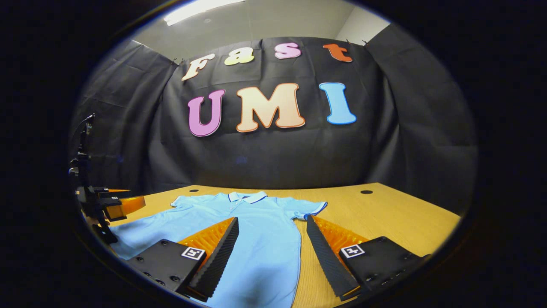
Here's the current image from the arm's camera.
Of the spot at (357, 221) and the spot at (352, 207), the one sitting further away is the spot at (352, 207).
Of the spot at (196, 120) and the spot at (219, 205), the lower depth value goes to the spot at (219, 205).
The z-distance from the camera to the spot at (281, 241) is 22.0 centimetres.
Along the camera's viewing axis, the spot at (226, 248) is 8.3 centimetres out.
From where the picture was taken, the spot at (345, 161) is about 61.5 centimetres away.
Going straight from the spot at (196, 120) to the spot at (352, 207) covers 92.7 centimetres.
